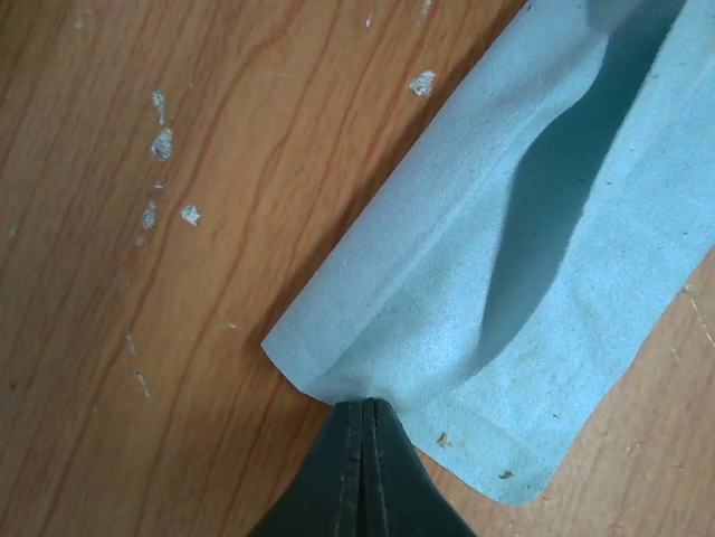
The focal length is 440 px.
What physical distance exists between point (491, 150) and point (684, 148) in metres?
0.050

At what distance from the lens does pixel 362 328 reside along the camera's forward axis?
0.090 meters

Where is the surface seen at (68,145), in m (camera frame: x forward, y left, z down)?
(0.096, 0.063, -0.027)

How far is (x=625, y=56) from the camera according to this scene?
0.291 ft

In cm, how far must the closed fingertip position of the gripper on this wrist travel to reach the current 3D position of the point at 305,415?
1.3

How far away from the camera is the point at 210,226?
97mm

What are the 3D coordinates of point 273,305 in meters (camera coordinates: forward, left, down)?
(0.097, 0.018, 0.008)

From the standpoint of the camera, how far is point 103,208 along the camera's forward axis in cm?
9.6

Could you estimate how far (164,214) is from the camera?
96 mm

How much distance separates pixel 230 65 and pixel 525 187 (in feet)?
0.231

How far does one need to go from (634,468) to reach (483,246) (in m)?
0.063

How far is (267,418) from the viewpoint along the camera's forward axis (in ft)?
0.319

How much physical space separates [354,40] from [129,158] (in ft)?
0.186

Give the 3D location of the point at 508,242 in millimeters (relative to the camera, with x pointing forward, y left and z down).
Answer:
(96, -34, -6)

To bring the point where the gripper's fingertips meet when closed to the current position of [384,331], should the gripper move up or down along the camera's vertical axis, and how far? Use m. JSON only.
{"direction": "up", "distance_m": 0.022}

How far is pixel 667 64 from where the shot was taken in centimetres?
8.9

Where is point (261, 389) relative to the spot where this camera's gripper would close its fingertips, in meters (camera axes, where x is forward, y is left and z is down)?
(0.002, 0.022, -0.008)

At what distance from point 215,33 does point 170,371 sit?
76 millimetres

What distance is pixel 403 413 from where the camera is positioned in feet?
0.317

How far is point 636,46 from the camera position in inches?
3.48

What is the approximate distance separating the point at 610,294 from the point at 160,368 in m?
0.103

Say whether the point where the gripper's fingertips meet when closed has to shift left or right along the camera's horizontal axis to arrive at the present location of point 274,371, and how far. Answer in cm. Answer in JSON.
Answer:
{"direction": "left", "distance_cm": 1.9}
